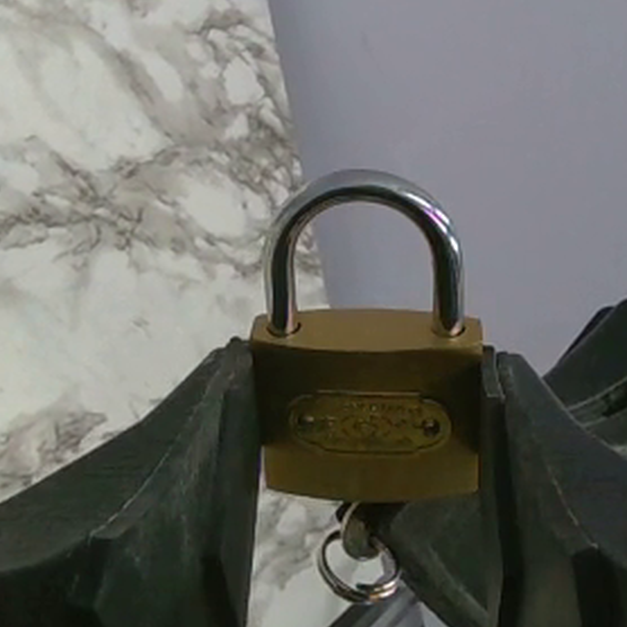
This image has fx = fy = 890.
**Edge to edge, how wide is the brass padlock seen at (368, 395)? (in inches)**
1.4 in

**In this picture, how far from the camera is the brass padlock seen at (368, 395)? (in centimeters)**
14.0 cm

